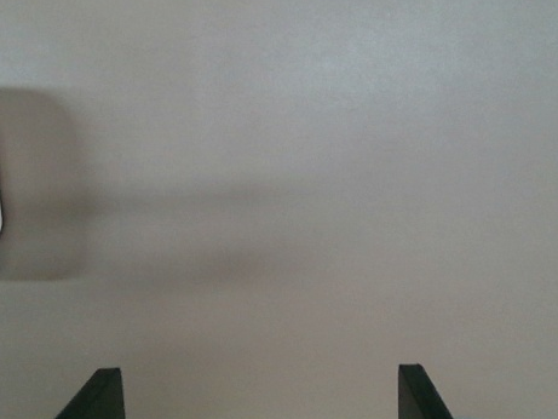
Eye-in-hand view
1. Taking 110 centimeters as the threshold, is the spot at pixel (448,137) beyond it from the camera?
No
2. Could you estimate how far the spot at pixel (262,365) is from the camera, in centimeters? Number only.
66.0
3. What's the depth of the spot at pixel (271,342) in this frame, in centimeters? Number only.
65.3
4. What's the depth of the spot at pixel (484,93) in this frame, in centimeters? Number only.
57.5
